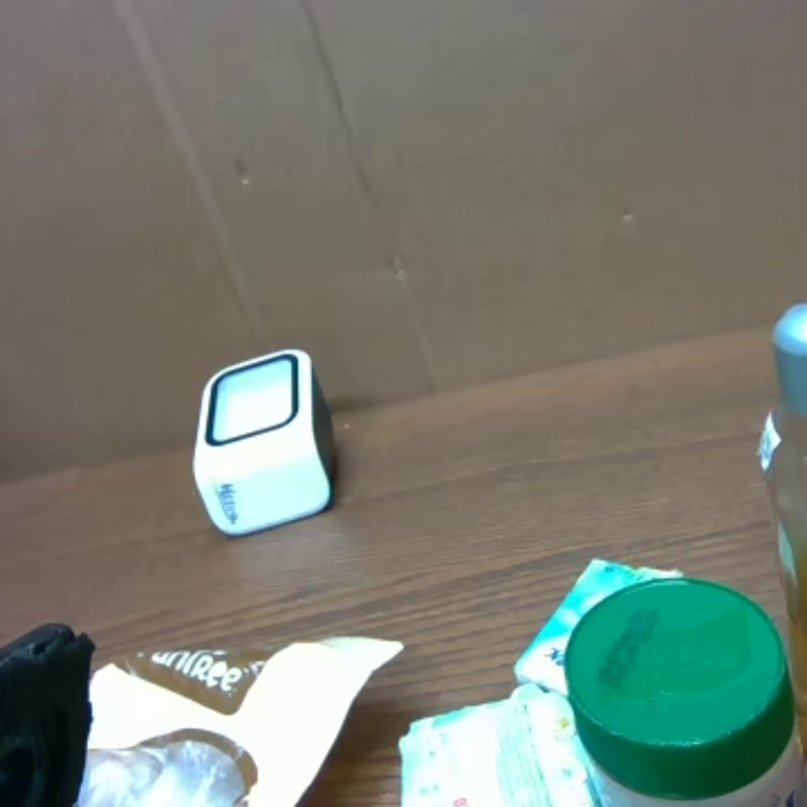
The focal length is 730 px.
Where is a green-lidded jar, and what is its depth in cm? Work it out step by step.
Position in the image: (680, 682)
Endpoints: (574, 711), (790, 685)
Size in the image = √((790 - 574)² + (711 - 685)²) = 218 px
Actual size ≈ 6.0 cm
Distance from the camera = focal length · actual size / size in the image = 730 · 6.0 / 218 = 20.1 cm
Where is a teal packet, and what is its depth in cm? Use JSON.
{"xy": [539, 657], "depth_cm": 30.8}
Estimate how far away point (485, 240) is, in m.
0.590
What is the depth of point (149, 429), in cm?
72.9
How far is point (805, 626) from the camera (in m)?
0.234
